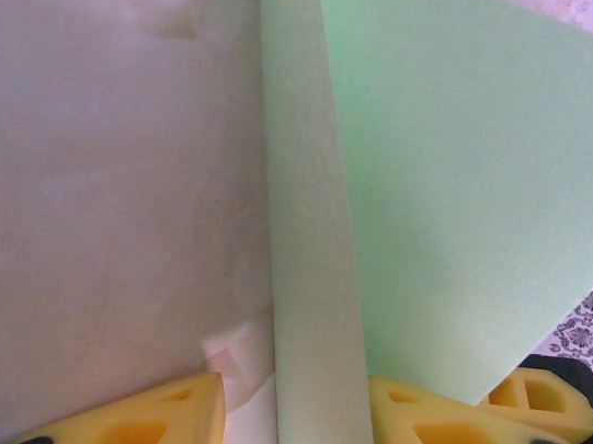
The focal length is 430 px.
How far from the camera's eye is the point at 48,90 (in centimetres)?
5.7

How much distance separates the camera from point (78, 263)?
0.07 meters

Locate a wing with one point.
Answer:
[469, 169]

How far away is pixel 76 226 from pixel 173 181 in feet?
0.06

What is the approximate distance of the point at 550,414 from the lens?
0.398 ft

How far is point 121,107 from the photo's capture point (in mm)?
65

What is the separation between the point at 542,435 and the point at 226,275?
0.06m

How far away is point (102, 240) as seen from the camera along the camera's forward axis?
0.07m

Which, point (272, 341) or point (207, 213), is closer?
point (207, 213)

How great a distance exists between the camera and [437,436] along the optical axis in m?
0.07

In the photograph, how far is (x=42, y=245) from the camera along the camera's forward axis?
0.06 m

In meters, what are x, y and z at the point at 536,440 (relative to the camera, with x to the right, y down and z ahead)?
(0.036, 0.033, 0.064)

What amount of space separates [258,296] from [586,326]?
0.69 m

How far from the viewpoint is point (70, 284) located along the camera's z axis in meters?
0.07

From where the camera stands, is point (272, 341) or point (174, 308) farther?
point (272, 341)

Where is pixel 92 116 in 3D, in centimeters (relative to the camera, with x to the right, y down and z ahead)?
(-3.0, -1.5, 6.2)

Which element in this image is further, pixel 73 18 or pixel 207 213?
pixel 207 213

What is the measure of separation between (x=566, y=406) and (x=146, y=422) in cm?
11.8
